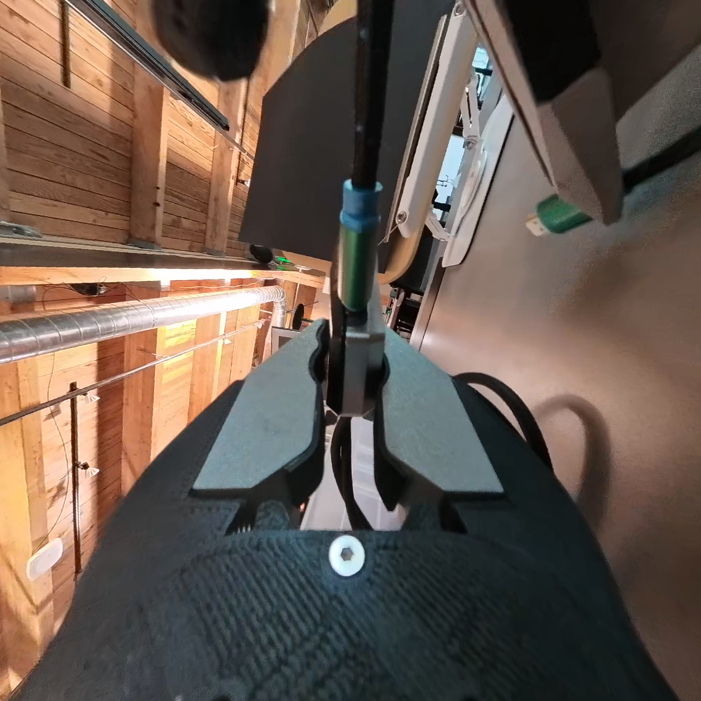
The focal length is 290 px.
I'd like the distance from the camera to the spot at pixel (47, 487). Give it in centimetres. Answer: Looks like 278.7 centimetres.
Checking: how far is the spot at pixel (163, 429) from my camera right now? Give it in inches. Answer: Roughly 168.9 inches from the viewpoint.
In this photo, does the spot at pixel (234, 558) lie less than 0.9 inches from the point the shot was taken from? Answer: no
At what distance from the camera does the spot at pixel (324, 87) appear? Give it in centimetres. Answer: About 40.7 centimetres.
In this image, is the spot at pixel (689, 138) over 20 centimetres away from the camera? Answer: no
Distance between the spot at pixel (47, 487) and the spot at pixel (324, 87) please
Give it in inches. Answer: Estimated: 159.7 inches.
